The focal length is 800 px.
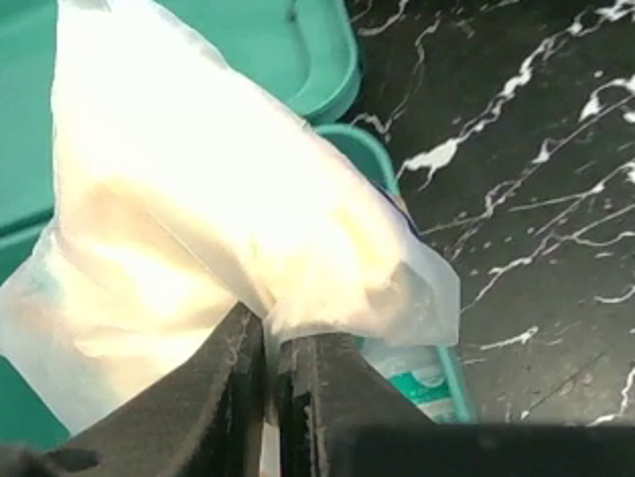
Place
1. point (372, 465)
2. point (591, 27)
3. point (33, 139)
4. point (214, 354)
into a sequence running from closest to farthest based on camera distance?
point (372, 465), point (214, 354), point (33, 139), point (591, 27)

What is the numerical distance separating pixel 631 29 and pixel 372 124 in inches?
5.48

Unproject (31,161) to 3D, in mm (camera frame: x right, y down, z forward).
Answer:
(-132, -36, 366)

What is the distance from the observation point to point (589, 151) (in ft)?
1.272

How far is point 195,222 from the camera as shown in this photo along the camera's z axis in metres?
0.132

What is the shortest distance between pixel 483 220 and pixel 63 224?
0.904ft

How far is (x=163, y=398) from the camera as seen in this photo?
0.301 feet

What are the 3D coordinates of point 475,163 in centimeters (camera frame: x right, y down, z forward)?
(8.0, -3.8, 40.1)

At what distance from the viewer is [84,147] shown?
138 mm

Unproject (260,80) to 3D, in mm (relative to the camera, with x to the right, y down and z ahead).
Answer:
(-25, -69, 347)

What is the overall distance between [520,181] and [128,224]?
0.285m

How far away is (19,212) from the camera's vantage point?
323mm

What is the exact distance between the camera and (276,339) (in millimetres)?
133

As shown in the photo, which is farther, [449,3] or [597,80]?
[449,3]

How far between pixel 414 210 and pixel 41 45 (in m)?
0.207

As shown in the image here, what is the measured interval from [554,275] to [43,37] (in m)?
0.281

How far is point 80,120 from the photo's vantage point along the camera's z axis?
13.7cm

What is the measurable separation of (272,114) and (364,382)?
5.3 cm

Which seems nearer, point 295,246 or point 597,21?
point 295,246

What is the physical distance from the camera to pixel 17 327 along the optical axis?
17.3cm

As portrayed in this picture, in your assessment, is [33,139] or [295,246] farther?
[33,139]

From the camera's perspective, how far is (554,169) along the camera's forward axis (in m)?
0.389

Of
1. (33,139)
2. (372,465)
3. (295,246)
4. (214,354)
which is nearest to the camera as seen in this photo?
(372,465)
